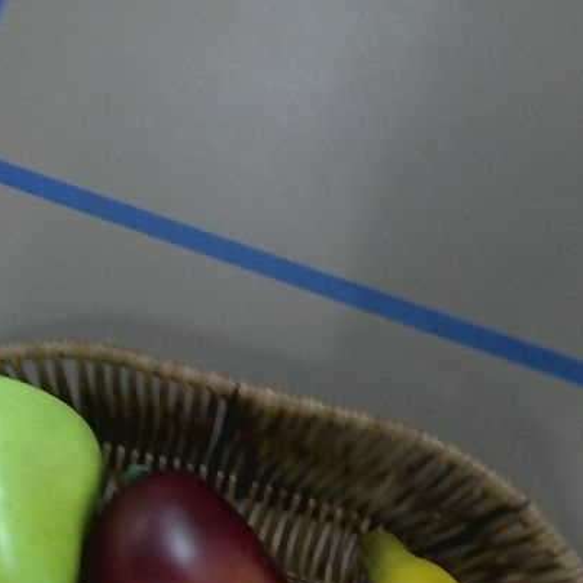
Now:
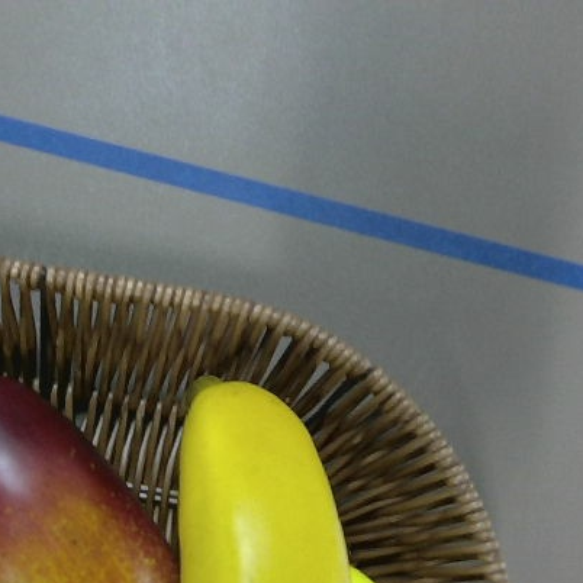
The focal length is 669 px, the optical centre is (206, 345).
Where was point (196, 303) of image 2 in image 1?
[370, 427]
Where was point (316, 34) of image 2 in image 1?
[485, 166]
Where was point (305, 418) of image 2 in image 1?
[451, 533]
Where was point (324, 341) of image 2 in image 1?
[484, 473]
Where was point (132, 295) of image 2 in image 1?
[315, 415]
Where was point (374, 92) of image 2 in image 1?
[537, 224]
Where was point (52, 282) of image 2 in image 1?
[244, 396]
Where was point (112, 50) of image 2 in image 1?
[294, 170]
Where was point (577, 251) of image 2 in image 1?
out of view
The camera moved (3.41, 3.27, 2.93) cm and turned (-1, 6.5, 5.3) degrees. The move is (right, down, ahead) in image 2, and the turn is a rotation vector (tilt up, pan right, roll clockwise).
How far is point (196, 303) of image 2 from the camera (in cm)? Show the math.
In image 1: (370, 427)
Lens distortion: small
With the camera's turn undone = (370, 427) rotated by (1, -6.5, -5.3) degrees = (297, 402)
Shift in x = 297 - 196 = 101 px
Pixels from centre = 297 - 206 = 91 px
Depth = (focal length × move right - pixels from centre × move ahead) / shift = (669 × 3.41 - 91 × 2.93) / 101 = (2281.29 - 266.63) / 101 = 2014.66 / 101 = 19.9 cm
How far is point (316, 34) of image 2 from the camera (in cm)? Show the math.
In image 1: (485, 166)
Lens distortion: small
With the camera's turn undone = (485, 166) rotated by (1, -6.5, -5.3) degrees = (383, 140)
Shift in y = 140 - 34 = 106 px
Pixels from centre = 140 - 345 = -205 px
Depth = (focal length × move down - pixels from centre × move ahead) / shift = (669 × 3.27 - (-205) × 2.93) / 106 = (2187.63 - (-600.65)) / 106 = 2788.28 / 106 = 26.3 cm
